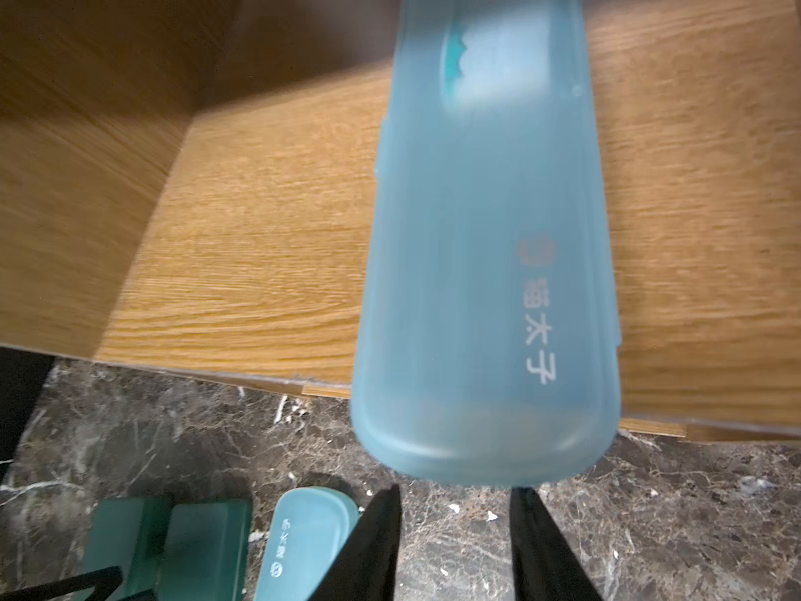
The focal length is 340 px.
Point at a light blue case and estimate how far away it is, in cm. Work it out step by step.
Location: (503, 161)
Edges: (371, 241), (609, 243)
Apparent size = √((609 − 371)² + (243 − 241)²) = 238 px
Physical size ≈ 7.6 cm
Distance = focal length × physical size ÷ apparent size = 340 × 7.6 ÷ 238 = 10.9 cm
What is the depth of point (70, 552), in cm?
37.5
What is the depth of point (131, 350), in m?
0.167
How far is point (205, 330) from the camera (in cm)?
15.5
